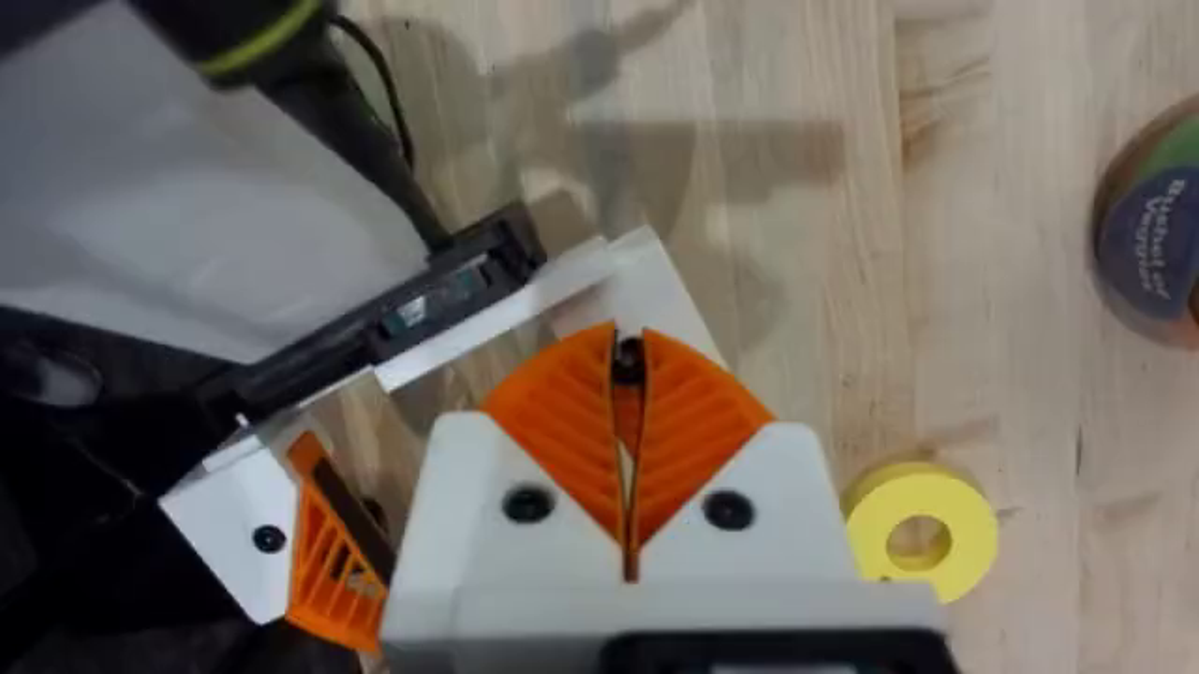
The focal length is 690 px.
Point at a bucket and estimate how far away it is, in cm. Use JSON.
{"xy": [1153, 223], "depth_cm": 31.0}
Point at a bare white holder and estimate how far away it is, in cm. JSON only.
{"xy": [499, 321], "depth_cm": 18.2}
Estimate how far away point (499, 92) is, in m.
0.352
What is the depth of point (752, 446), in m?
0.150
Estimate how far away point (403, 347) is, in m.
0.182
